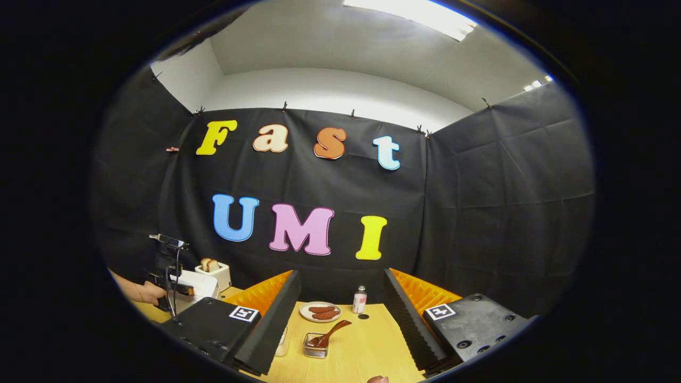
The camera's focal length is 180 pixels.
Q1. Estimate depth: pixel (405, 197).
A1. 107.8 cm

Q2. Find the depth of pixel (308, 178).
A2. 100.6 cm

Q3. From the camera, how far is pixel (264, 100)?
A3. 117.1 cm

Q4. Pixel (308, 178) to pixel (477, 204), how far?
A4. 98.8 cm

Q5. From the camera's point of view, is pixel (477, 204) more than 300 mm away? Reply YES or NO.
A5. YES

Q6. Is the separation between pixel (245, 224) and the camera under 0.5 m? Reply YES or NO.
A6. NO

